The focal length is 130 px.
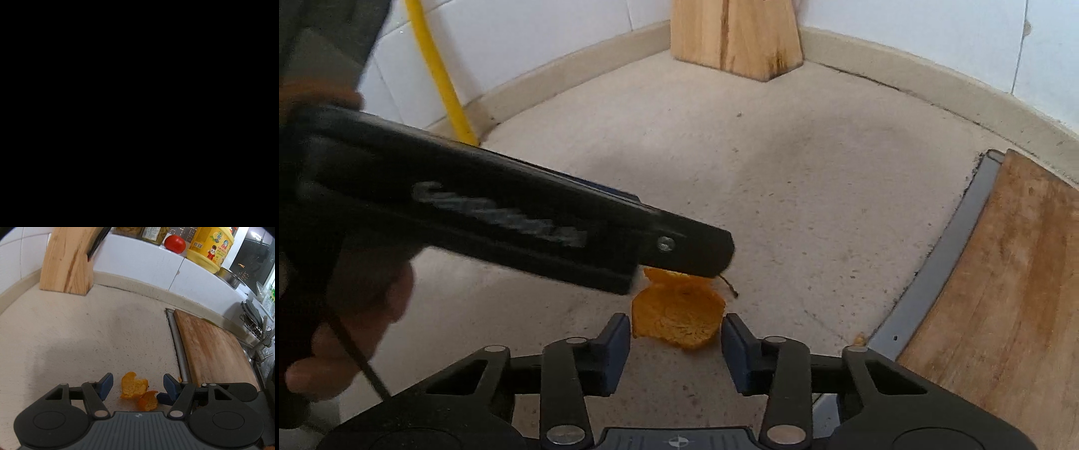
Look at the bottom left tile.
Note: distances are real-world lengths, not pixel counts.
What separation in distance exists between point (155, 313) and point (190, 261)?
0.212m

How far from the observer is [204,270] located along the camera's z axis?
1.054 ft

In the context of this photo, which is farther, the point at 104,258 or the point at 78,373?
the point at 104,258

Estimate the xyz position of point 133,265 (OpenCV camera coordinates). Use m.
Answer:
(-0.013, -0.240, 0.331)

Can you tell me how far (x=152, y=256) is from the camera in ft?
1.007

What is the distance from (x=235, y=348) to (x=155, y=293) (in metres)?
0.322

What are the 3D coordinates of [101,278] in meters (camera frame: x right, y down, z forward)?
(-0.113, -0.206, 0.345)

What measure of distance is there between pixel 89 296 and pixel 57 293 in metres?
0.091

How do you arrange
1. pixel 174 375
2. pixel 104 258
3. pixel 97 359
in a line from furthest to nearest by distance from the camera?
pixel 104 258 → pixel 174 375 → pixel 97 359

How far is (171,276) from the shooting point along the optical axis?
35.2 cm

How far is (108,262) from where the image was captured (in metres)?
0.320

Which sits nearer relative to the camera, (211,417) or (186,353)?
(211,417)

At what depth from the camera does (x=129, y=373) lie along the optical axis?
174mm

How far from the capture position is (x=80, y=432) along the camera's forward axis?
0.042 metres

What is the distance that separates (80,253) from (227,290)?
485 mm

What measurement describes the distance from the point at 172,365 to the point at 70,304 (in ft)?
0.859

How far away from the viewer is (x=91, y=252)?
232 mm

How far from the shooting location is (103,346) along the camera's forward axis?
0.696 feet

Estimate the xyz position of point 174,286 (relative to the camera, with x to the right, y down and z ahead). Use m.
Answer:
(0.118, -0.193, 0.376)

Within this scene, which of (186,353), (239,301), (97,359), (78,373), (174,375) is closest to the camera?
(78,373)

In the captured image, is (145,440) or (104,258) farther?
(104,258)

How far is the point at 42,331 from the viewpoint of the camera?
187mm

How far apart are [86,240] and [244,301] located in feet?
1.905
